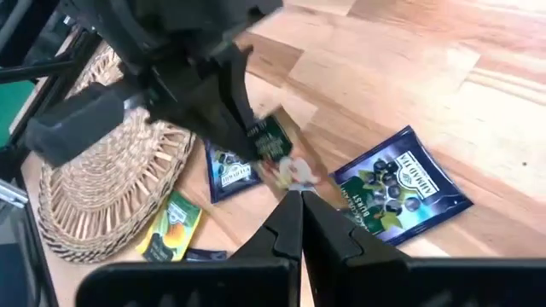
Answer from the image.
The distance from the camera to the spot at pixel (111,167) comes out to 0.354 m.
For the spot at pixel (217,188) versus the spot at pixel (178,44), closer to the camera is the spot at pixel (178,44).
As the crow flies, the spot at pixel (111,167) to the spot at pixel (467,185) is 0.379 m.
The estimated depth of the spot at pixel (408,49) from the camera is 0.211 m.
